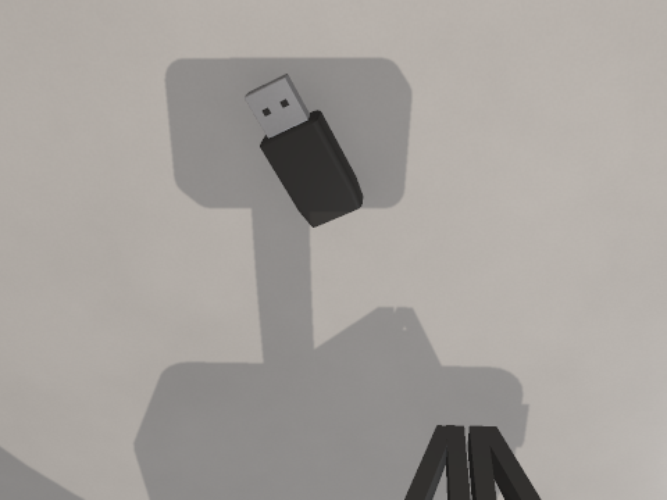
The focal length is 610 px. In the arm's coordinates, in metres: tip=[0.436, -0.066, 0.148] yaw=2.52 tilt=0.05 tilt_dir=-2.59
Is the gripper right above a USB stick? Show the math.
USB stick: pixel (305, 153)
Where the gripper would land: (440, 215)
Gap right in the image ≈ -0.037 m
Gap up in the image ≈ 0.022 m
Image right, in the arm's axes = (cos(yaw), sin(yaw)) = (cos(2.52), sin(2.52)) = (-0.813, 0.582)
Image up, in the arm's axes = (-sin(yaw), cos(yaw)) = (-0.582, -0.813)
Move = gap right × image right + gap up × image up = -0.037 × (-0.813, 0.582) + 0.022 × (-0.582, -0.813) = (0.017, -0.039) m
New position = tip + move = (0.436, -0.066) + (0.017, -0.039) = (0.453, -0.105) m
Distance to move = √(0.017² + (-0.039)²) = 0.043 m
Lined up (within 0.02 m)? 0.043 ≥ 0.02, so no
